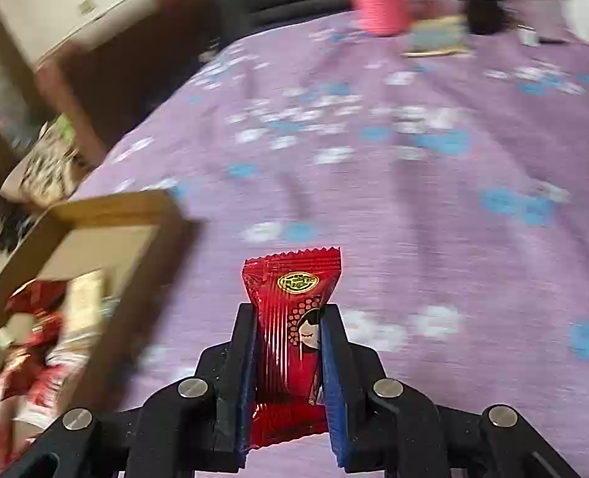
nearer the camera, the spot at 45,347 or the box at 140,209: the spot at 45,347
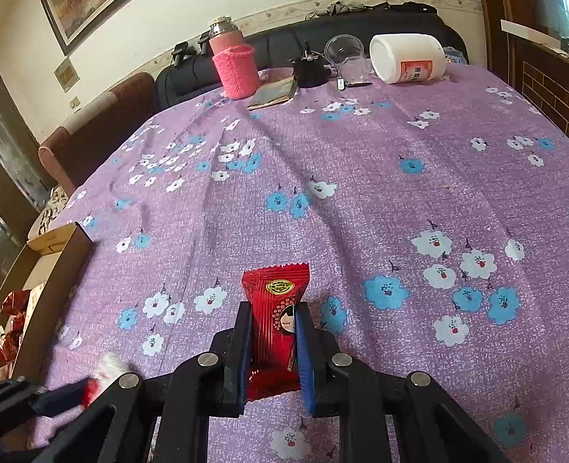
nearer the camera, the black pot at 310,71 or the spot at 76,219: the spot at 76,219
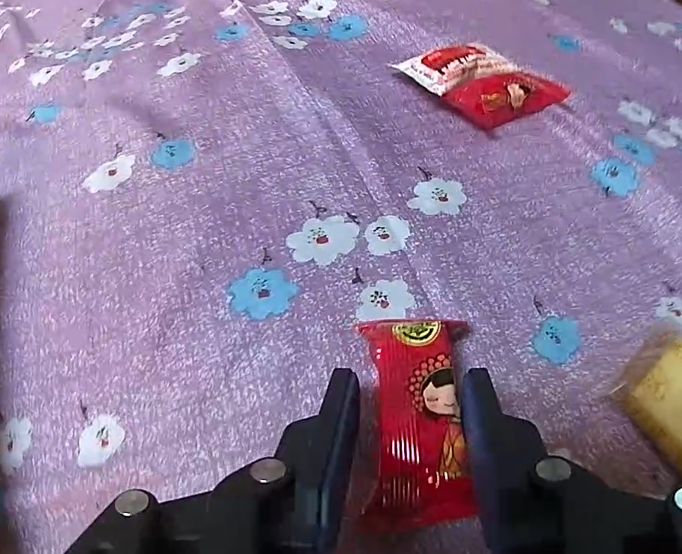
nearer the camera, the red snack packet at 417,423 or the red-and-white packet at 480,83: the red snack packet
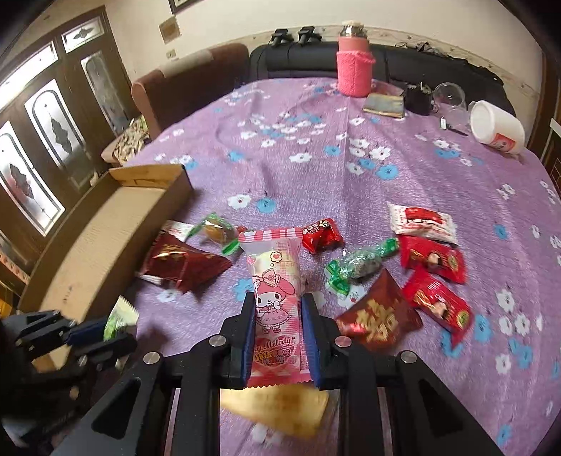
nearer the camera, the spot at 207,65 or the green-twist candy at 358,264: the green-twist candy at 358,264
